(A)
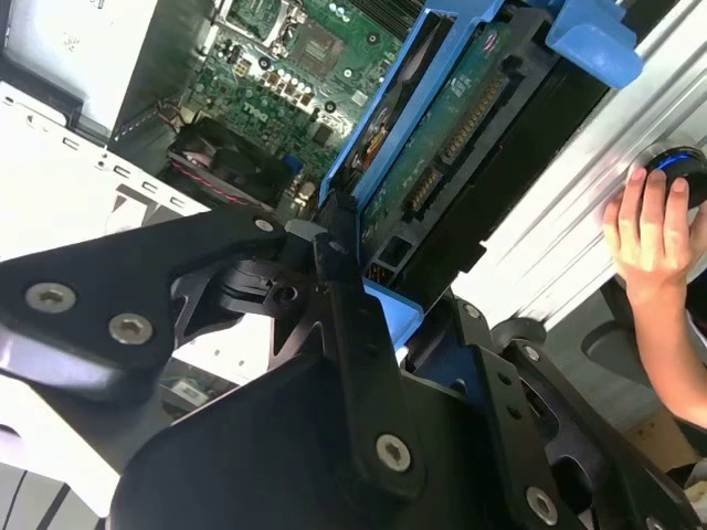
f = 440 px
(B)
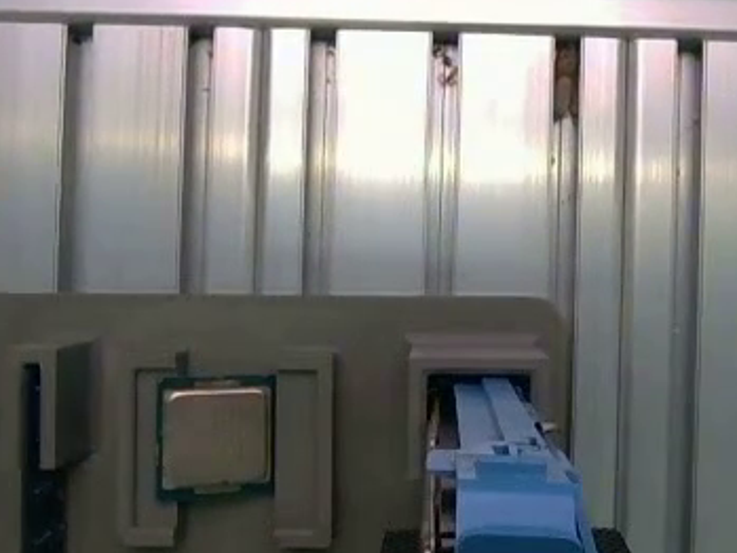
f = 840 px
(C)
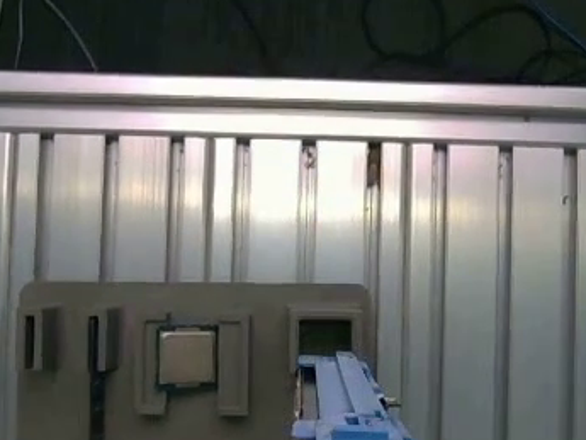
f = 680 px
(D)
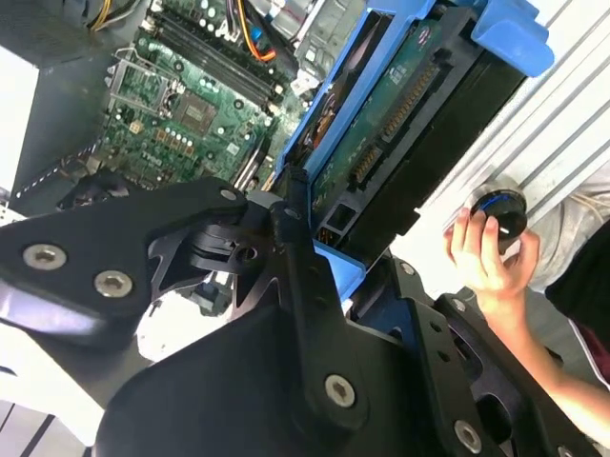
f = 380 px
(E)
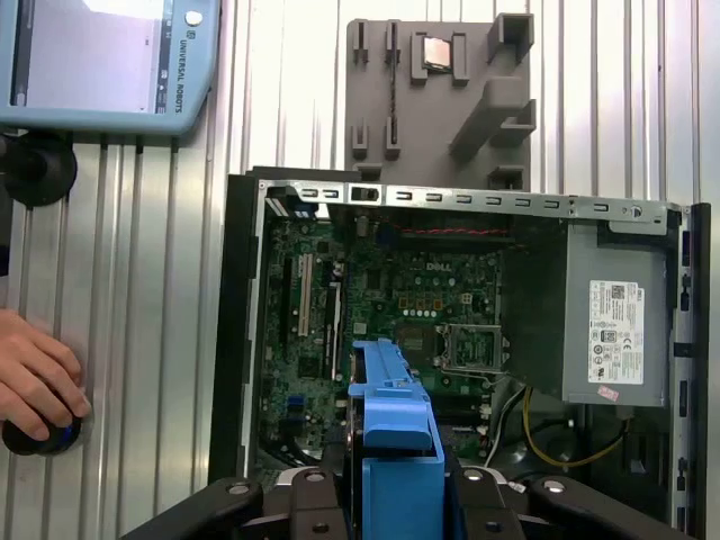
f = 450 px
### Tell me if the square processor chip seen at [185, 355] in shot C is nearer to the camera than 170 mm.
No

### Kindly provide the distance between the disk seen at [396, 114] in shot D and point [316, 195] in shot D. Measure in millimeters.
~42 mm

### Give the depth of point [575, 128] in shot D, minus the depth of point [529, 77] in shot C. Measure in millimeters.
-839 mm

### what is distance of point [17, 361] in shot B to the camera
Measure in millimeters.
~252 mm

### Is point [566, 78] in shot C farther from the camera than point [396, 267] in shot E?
Yes

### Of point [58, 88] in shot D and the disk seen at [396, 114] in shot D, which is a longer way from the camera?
Point [58, 88] in shot D

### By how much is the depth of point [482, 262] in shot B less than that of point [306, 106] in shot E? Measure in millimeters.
236 mm

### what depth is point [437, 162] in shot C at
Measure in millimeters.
~417 mm

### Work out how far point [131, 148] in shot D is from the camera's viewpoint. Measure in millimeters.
~466 mm

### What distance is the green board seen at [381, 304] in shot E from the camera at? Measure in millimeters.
~475 mm

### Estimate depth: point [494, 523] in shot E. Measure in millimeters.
~91 mm

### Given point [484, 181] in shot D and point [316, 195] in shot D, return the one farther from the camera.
Point [484, 181] in shot D

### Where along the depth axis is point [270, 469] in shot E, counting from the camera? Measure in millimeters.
~451 mm

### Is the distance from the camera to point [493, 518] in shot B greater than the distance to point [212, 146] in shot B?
No

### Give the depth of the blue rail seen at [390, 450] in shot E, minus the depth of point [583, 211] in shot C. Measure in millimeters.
-290 mm

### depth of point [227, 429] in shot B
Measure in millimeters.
~260 mm

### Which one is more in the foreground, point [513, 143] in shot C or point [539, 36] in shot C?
Point [513, 143] in shot C

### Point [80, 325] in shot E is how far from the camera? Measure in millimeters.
~489 mm

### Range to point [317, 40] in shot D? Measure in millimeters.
~377 mm

